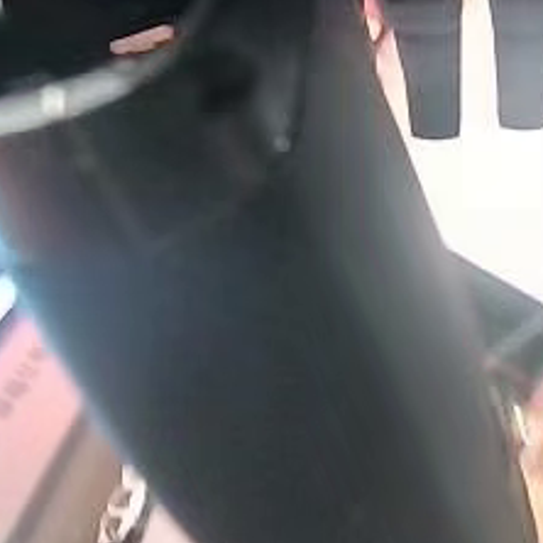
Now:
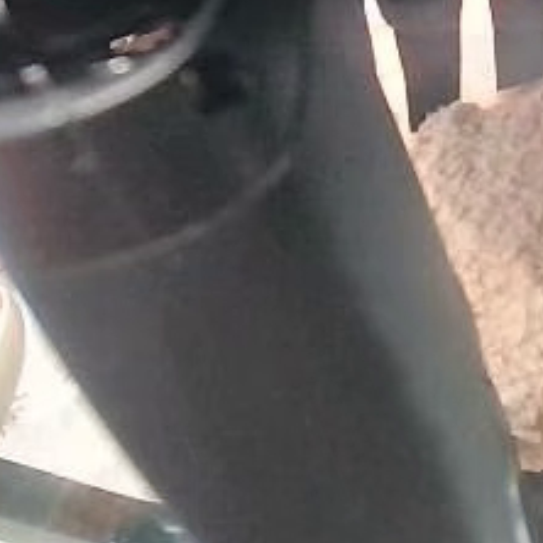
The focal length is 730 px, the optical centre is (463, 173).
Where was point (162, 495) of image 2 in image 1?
on the gripper
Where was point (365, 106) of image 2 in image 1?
on the gripper
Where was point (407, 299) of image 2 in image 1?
moved
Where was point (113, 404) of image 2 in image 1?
on the gripper
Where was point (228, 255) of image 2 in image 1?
on the gripper
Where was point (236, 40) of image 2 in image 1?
on the gripper
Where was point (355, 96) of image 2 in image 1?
on the gripper
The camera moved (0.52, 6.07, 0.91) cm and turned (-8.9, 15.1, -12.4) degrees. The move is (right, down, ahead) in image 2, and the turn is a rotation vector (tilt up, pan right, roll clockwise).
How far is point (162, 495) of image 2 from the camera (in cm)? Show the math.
Same point in image 1: it moves with the camera, so can't triangulate
Depth by eye ≈ 6.9 cm
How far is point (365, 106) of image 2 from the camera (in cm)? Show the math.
Same point in image 1: it moves with the camera, so can't triangulate
Depth by eye ≈ 6.3 cm
